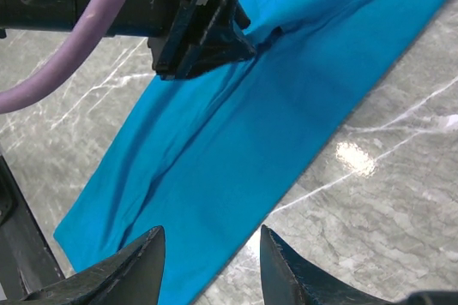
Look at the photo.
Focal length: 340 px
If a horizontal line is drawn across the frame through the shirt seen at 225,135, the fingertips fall below it.
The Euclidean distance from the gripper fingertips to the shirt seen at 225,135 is 23 centimetres.
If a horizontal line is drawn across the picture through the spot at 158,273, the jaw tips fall above it.
